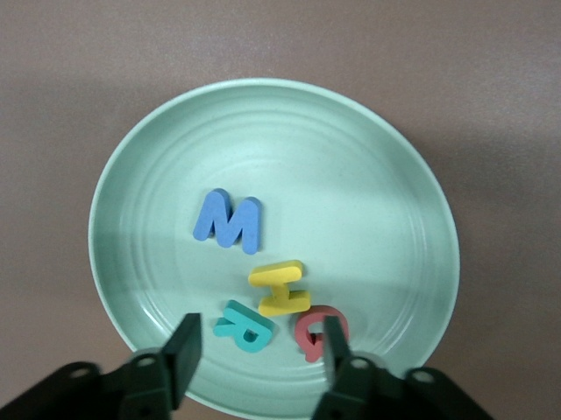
The gripper must shift which way to line up with the plate at pixel (355, 206), left or right?
right
In image space from the wrist cam, does the gripper go up or down toward the blue letter at pixel (216, 220)?
up
Is the blue letter at pixel (216, 220) on the gripper's right or left side?
left
Does the hand have to go higher or lower in its camera image to point at the plate at pixel (355, 206)?
up
